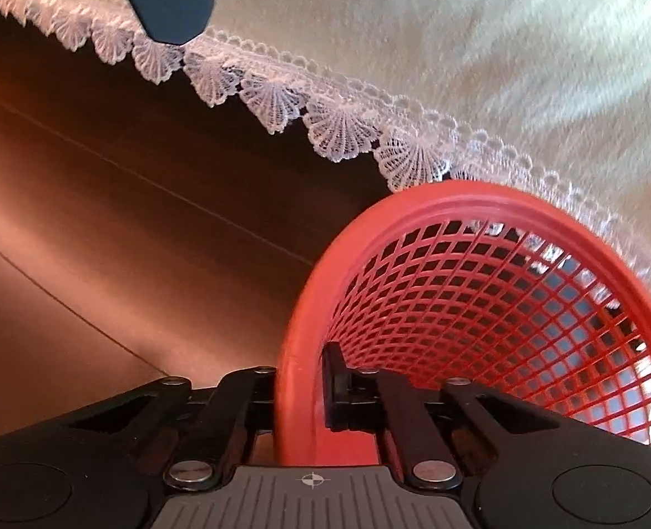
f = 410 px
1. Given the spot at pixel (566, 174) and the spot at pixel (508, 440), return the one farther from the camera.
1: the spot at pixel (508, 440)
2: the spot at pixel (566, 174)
2: the spot at pixel (566, 174)
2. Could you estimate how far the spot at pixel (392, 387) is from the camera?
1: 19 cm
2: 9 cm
2: 9 cm
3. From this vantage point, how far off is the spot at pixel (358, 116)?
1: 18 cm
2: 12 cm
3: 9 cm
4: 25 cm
4: 25 cm
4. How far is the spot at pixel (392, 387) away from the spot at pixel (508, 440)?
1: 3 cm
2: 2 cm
1: 3 cm
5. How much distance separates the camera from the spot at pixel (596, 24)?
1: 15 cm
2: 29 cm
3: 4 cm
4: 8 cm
1: 15 cm
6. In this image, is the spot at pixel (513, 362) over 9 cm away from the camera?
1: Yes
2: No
1: Yes
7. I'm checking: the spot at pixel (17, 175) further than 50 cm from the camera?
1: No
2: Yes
1: No
